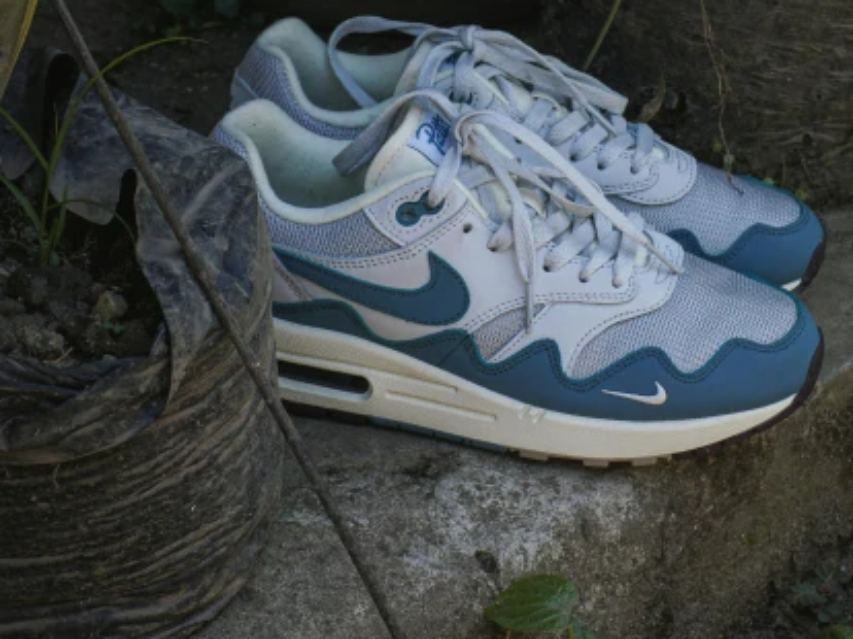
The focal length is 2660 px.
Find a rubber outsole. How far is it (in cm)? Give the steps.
Position in the image: (532, 419)
Opposite edges: (281, 386), (779, 423)
Span in pixels = √((779 - 281)² + (423 - 386)²) = 499 px
Physical span ≈ 25.9 cm
Distance from the camera = focal length · physical span / span in pixels = 2660 · 25.9 / 499 = 138.1 cm
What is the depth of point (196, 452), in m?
1.201
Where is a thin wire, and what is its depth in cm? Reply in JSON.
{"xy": [268, 394], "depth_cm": 114.9}
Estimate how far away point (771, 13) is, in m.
1.543
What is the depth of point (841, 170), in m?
1.602
